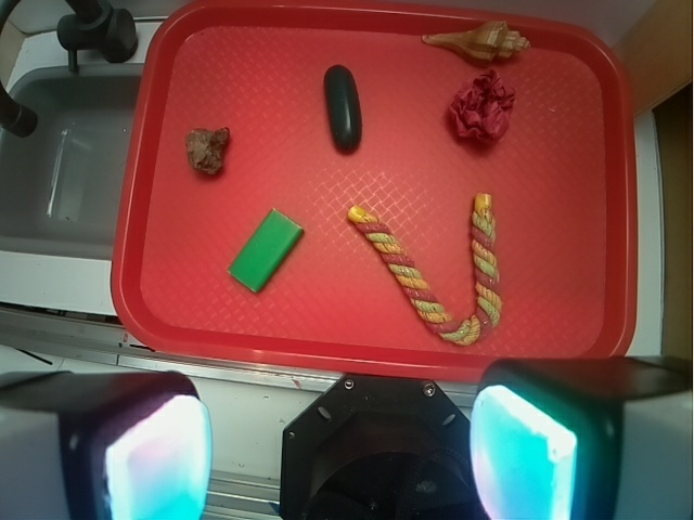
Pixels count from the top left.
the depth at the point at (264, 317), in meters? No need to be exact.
0.29 m.
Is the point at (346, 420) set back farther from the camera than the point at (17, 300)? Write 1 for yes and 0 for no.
0
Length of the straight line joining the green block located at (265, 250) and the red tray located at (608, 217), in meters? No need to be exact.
0.28 m.
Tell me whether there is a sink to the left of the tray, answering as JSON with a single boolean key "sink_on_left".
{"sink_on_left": true}
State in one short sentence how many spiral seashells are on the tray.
There is one spiral seashell on the tray.
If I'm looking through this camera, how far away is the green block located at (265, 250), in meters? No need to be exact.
0.28 m.
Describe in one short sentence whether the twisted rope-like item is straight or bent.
The twisted rope-like item is bent into a V-like or hooked shape.
